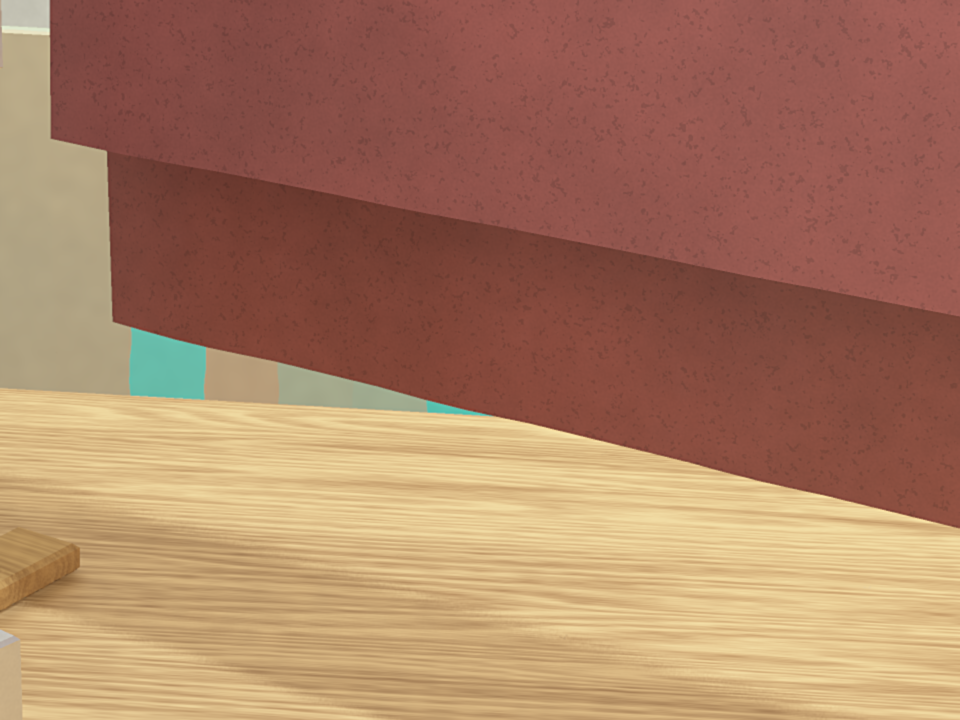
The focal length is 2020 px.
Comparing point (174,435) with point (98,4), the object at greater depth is point (174,435).
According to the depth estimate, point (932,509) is 0.515 metres from the camera.
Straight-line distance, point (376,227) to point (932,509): 0.174 metres.
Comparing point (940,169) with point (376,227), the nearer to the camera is point (940,169).
